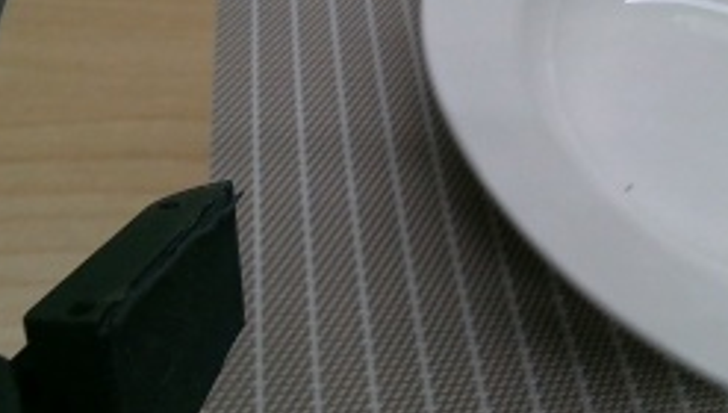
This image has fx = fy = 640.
At what distance from the camera does pixel [431, 255] appear in centimeters?
about 17.1 cm
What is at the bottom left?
A dark gripper finger
Check: pixel [608, 281] nearer than 7 cm to camera? True or false?
false
Find the distance between the grey striped placemat at [375, 317] and the camera. (Unit: centimeters)
about 16.1 cm
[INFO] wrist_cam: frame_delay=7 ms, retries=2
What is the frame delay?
7 ms
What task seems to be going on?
A gripper is working over a table set with a plate on a placemat.
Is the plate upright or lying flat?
Lying flat
